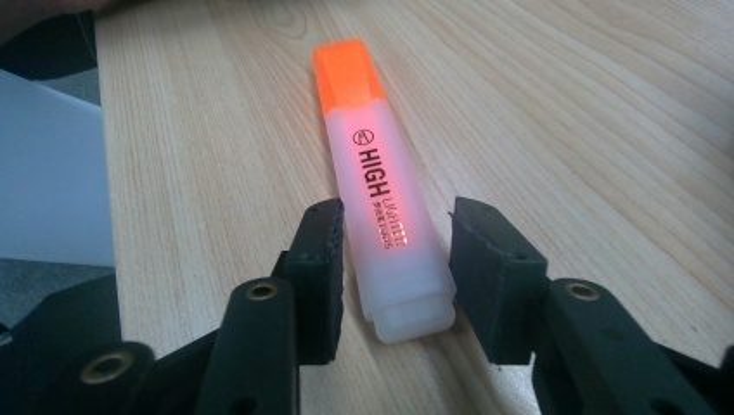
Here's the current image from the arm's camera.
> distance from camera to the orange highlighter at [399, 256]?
Approximately 105 millimetres.
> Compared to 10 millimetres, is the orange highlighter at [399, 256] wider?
Yep.
